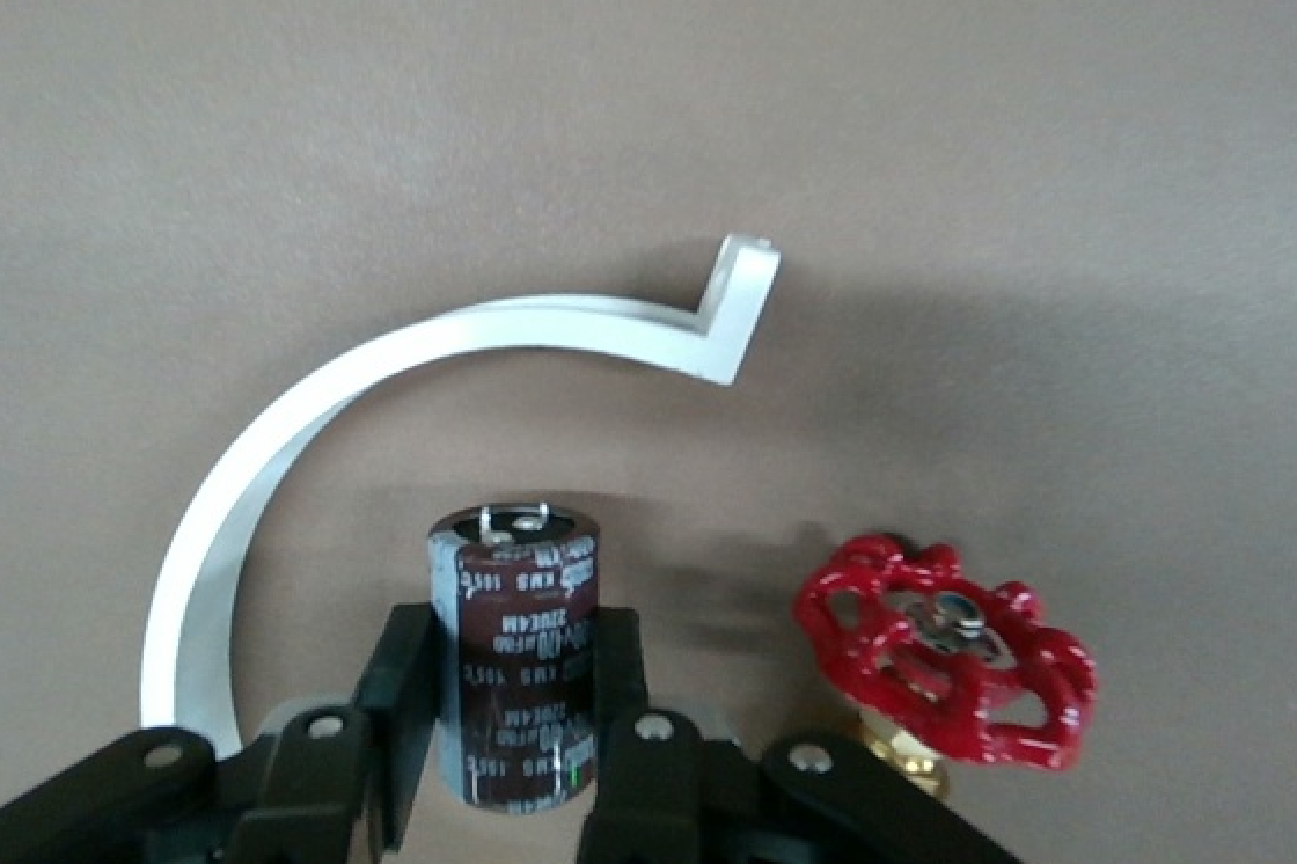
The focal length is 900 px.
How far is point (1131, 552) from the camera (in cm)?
18.5
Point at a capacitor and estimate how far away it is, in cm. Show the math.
Pixel: (517, 561)
Edges: (514, 506), (514, 811)
Size in pixels = 811 − 506 = 305 px
Real size ≈ 5.1 cm
Distance = focal length × real size / size in pixels = 900 × 5.1 / 305 = 15.0 cm
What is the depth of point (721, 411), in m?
0.187
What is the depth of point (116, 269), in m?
0.193
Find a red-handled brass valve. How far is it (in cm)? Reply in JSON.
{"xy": [955, 659], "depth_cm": 14.8}
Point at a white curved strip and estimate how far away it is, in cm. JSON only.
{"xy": [186, 640], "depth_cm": 17.8}
